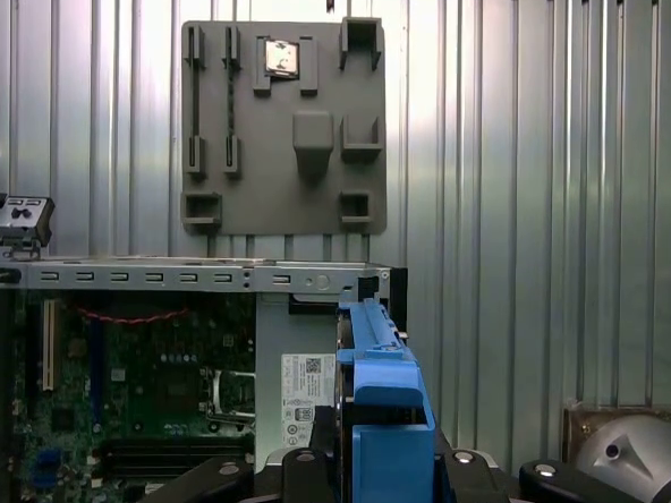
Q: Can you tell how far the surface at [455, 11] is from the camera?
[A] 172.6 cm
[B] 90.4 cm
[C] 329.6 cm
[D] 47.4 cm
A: [D] 47.4 cm
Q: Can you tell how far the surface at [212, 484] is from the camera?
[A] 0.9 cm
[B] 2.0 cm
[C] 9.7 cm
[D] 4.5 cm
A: [C] 9.7 cm
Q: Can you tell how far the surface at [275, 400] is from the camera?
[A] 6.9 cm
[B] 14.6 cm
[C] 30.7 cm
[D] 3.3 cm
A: [C] 30.7 cm
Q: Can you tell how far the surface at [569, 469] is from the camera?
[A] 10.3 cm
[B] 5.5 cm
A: [A] 10.3 cm
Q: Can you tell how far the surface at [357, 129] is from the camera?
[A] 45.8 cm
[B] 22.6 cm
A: [A] 45.8 cm
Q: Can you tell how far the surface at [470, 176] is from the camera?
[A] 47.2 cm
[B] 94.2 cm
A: [A] 47.2 cm
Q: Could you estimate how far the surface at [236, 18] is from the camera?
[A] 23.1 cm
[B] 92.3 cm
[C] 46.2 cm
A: [C] 46.2 cm
